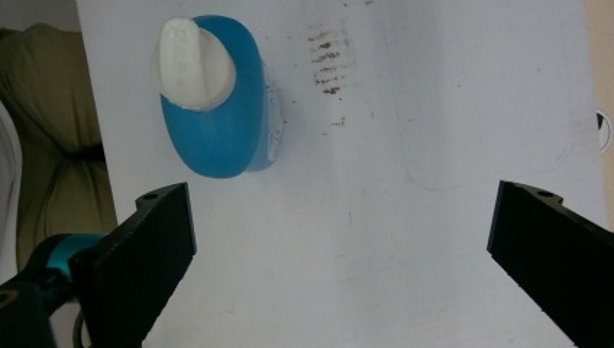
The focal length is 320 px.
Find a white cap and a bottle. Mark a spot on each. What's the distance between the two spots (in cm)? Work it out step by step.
White cap: at (193, 65), depth ≈ 12.7 cm
Bottle: at (220, 105), depth ≈ 14.8 cm
Gap in the image plane ≈ 1.3 cm
Depth gap = 14.8 − 12.7 = 2.1 cm
Distance = √(gap in the image plane² + depth gap²) = √(1.3² + 2.1²) = 2.5 cm
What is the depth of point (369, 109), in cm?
31.8
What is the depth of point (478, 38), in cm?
31.5
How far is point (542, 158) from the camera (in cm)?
32.0
